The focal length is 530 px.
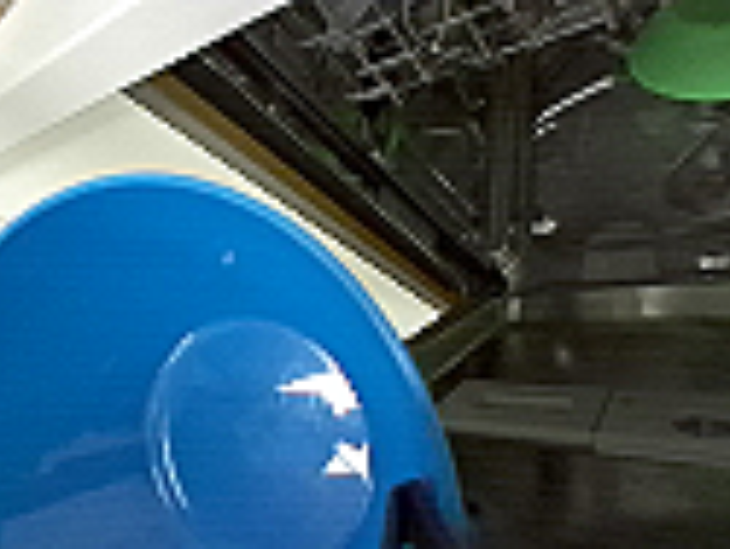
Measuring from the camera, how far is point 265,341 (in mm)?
201

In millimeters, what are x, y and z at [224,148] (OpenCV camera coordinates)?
(-118, -105, 439)

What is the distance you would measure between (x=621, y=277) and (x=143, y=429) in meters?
0.667

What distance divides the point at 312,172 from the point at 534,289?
0.404 meters

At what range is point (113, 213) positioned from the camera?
0.539 ft

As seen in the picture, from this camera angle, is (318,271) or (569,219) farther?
(569,219)

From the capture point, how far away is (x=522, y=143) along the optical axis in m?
0.795

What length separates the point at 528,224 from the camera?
799 mm

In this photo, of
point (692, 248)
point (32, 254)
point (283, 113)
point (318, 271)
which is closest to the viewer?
point (318, 271)

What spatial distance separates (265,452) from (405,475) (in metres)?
0.083

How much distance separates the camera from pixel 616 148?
31.08 inches

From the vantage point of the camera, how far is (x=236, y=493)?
0.203 m

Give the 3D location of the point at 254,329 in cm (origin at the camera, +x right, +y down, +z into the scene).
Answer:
(-4.3, 2.2, 20.3)

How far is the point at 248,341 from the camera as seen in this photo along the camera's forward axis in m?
0.206

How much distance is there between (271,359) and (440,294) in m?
0.520

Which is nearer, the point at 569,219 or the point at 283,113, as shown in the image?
the point at 283,113

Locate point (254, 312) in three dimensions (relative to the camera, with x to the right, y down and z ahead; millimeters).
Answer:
(-42, 15, 201)

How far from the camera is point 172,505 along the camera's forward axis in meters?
0.208

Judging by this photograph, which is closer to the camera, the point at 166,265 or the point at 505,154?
the point at 166,265

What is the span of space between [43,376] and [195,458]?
0.215 feet

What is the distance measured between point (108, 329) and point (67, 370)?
2.2cm

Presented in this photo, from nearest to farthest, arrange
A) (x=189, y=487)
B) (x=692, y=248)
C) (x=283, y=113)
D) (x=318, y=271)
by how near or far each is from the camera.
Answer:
(x=318, y=271), (x=189, y=487), (x=283, y=113), (x=692, y=248)

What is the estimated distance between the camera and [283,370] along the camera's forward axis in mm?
197
